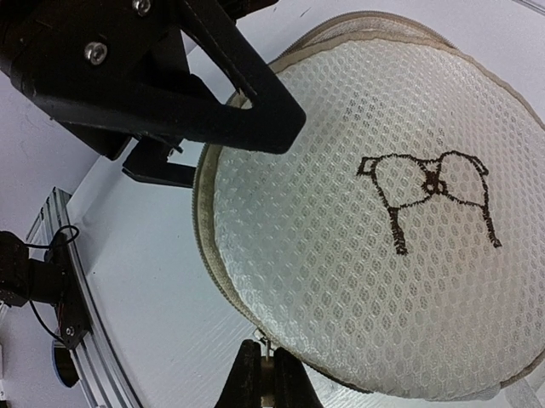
<question>Under 61 mm from the camera, the surface at x=318, y=229? Write 1 for yes and 0 for no.</question>
<answer>0</answer>
<question>Estimate how far from the lens the surface at x=136, y=314 is. Answer in mm. No need to be exact.</question>
<answer>308 mm</answer>
<question>Let me know how far beyond the surface at x=358, y=301 the surface at x=43, y=134 sits along the viewing direction. Answer in mm. No need to be exact.</question>
<answer>311 mm</answer>
<question>distance from camera to the surface at x=98, y=62? Answer in mm. No need to be exact.</question>
<answer>67 mm</answer>
<question>Work out how far the surface at x=390, y=313 is from the camera's viewpoint. Answer in mm. No need to be exact.</question>
<answer>69 mm</answer>
<question>what is distance of the surface at x=165, y=20 to the camera
Answer in mm. No need to be exact.</question>
<answer>79 mm</answer>
<question>How far does the surface at x=98, y=62 sit from the surface at x=390, y=313? Answer in mm. No need to be exact.</question>
<answer>106 mm</answer>
<question>How far off is the surface at x=358, y=301 from the surface at x=136, y=314? Answer in mm. No need to be exact.</question>
<answer>313 mm</answer>
